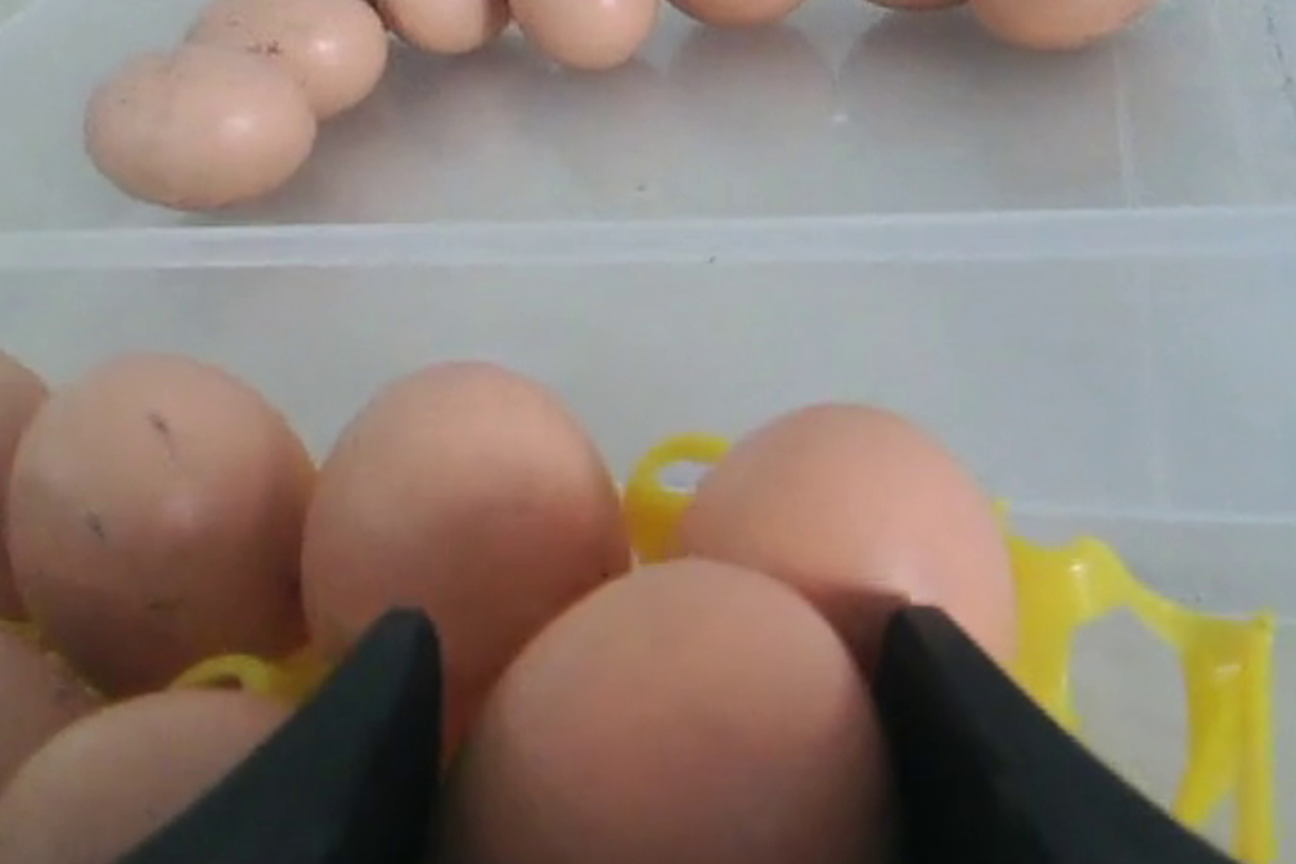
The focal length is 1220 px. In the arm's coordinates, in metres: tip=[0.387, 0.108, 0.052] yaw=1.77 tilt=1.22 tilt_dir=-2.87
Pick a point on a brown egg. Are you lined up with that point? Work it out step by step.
Brown egg: at (661, 823)
Spot straight below the gripper: (663, 698)
Gap right in the image: about 0.003 m
Gap up in the image: about -0.023 m
Image right, in the arm's axes = (cos(yaw), sin(yaw)) = (cos(1.77), sin(1.77)) = (-0.198, 0.980)
Image up, in the arm's axes = (-sin(yaw), cos(yaw)) = (-0.980, -0.198)
Move = gap right * image right + gap up * image up = 0.003 * (-0.198, 0.980) + (-0.023) * (-0.980, -0.198) = (0.022, 0.007) m
Target = tip + move = (0.387, 0.108) + (0.022, 0.007) = (0.409, 0.115) m
Distance to move = sqrt(0.022^2 + 0.007^2) = 0.023 m
Lined up (within 0.02 m)? 0.023 >= 0.02, so no
